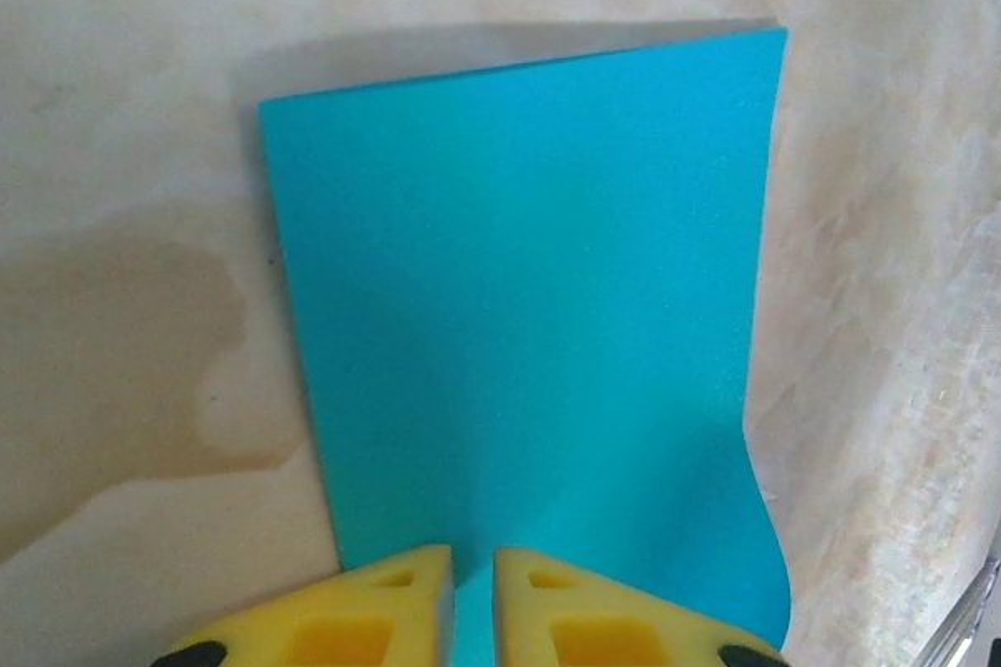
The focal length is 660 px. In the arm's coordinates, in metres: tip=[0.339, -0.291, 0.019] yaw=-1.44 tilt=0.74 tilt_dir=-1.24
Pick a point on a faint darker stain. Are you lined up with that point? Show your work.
Faint darker stain: pixel (97, 384)
Spot straight below the gripper: (462, 571)
Offset right in the picture ≈ -0.041 m
Offset up in the picture ≈ 0.040 m
Picture right, in the arm's axes = (cos(yaw), sin(yaw)) = (cos(-1.44), sin(-1.44)) = (0.130, -0.991)
Picture up, in the arm's axes = (-sin(yaw), cos(yaw)) = (0.991, 0.130)
Move = offset right × picture right + offset up × picture up = -0.041 × (0.130, -0.991) + 0.040 × (0.991, 0.130) = (0.034, 0.046) m
Target = tip + move = (0.339, -0.291) + (0.034, 0.046) = (0.373, -0.245) m
Length of the move = √(0.034² + 0.046²) = 0.057 m
Lined up (within 0.02 m)? 0.057 ≥ 0.02, so no
